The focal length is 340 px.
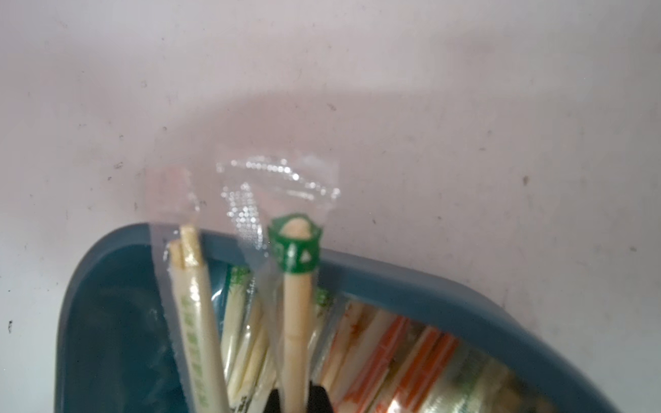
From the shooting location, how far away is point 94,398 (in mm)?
131

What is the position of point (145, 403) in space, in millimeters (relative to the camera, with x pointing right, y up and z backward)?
(-85, -84, -148)

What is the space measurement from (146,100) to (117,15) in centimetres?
5.2

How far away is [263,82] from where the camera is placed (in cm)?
14.7

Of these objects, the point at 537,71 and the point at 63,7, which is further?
the point at 63,7

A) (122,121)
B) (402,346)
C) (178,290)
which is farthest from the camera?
(122,121)

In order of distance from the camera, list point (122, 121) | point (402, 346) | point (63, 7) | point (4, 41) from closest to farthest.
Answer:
1. point (402, 346)
2. point (122, 121)
3. point (63, 7)
4. point (4, 41)

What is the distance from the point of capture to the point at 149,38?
0.572 feet

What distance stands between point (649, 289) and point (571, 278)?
1.7cm

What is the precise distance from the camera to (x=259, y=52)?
0.148 metres

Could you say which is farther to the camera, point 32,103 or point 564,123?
point 32,103

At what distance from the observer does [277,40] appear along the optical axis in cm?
14.4

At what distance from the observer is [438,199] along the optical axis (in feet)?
0.398

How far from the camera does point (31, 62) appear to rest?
0.728 feet

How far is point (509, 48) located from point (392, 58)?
1.44 inches

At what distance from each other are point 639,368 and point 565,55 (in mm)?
86

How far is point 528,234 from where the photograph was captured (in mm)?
112

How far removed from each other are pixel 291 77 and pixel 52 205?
19.2 cm

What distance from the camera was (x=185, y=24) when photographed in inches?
6.47

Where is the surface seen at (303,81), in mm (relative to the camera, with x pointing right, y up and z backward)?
(-12, 48, -140)

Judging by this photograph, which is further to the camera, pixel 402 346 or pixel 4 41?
pixel 4 41

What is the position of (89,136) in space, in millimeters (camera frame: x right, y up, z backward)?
(-148, 40, -197)

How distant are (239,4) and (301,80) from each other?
0.157ft
